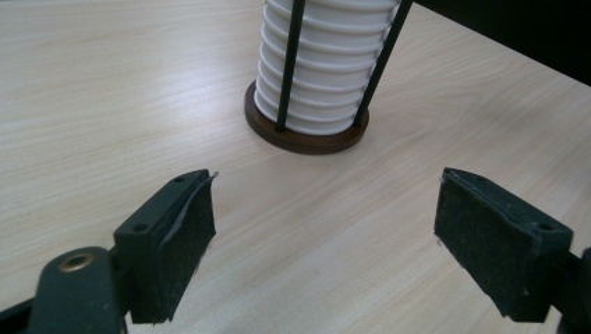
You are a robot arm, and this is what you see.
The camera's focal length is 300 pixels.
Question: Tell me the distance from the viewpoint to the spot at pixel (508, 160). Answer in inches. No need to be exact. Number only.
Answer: 11

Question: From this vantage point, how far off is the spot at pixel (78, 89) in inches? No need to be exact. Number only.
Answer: 10

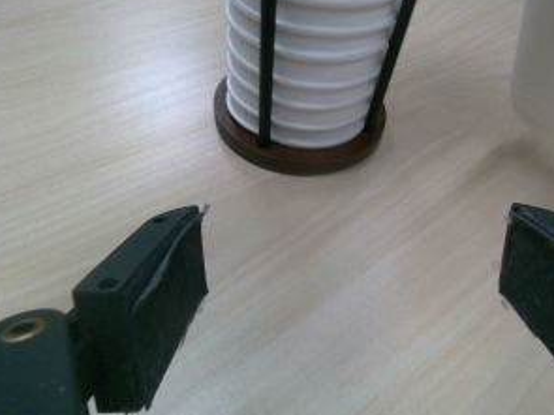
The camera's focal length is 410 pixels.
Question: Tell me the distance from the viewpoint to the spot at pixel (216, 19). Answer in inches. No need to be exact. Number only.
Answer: 13

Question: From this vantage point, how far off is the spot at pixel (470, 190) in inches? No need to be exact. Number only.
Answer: 9

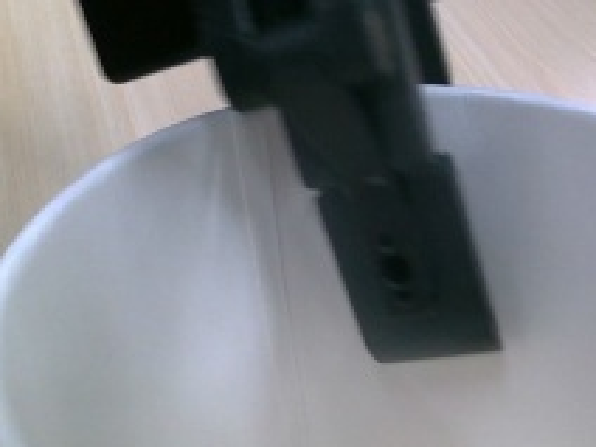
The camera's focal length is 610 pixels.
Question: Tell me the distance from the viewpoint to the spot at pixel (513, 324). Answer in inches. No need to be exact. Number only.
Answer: 4

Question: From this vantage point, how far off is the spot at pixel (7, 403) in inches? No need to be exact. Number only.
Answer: 2

